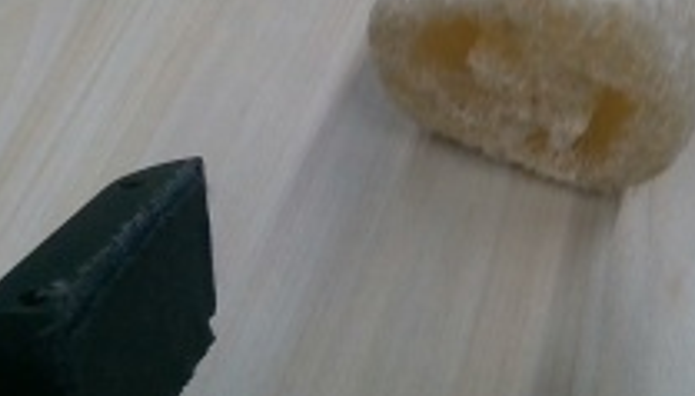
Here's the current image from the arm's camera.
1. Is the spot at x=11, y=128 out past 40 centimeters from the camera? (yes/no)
no
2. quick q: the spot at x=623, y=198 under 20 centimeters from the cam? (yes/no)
yes
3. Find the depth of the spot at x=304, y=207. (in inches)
6.3 inches
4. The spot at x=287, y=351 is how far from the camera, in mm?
148 millimeters
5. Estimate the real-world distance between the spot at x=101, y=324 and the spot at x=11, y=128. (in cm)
12.2 centimeters
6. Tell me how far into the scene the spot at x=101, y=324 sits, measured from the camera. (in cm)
7.2 centimeters
